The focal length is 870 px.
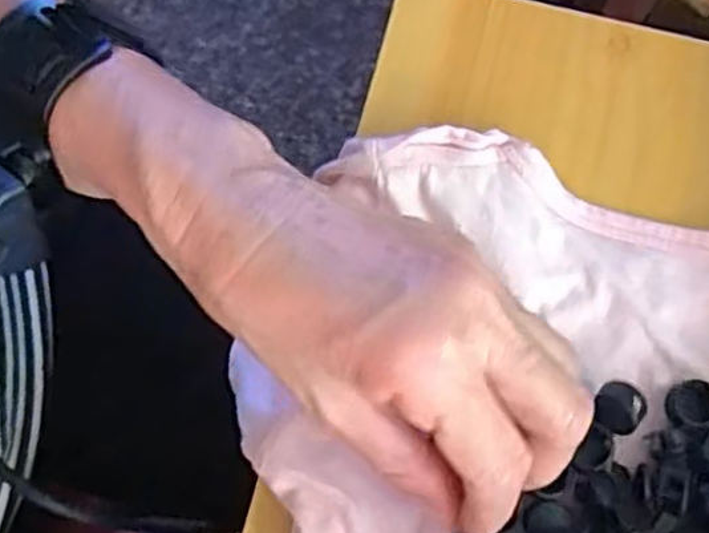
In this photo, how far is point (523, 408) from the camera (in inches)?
9.43

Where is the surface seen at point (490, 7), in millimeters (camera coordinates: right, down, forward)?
(55, -104, 347)

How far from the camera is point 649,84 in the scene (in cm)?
35.0

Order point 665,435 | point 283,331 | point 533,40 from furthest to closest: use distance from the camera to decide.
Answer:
point 533,40 > point 665,435 > point 283,331

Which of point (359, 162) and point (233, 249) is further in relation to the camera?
point (359, 162)

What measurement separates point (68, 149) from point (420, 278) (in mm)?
127

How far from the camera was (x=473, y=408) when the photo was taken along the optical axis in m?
0.23

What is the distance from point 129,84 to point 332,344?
11.4 centimetres

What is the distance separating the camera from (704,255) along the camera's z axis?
1.032ft

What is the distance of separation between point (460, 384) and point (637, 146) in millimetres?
178

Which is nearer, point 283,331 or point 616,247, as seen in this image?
point 283,331

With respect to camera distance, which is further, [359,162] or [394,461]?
[359,162]

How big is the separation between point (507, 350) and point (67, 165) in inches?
6.11

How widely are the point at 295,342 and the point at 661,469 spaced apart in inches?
5.35

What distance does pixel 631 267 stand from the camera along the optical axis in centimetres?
31.1

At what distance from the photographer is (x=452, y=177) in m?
0.31

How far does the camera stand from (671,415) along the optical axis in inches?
11.68

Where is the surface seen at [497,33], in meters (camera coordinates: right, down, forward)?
(0.057, -0.093, 0.346)

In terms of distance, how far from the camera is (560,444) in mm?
243

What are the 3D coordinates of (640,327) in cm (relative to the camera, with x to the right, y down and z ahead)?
(10.2, 2.2, 30.7)

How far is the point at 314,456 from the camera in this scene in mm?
288

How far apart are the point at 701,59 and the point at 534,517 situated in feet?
0.65

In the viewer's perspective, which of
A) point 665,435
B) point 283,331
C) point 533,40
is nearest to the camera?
point 283,331
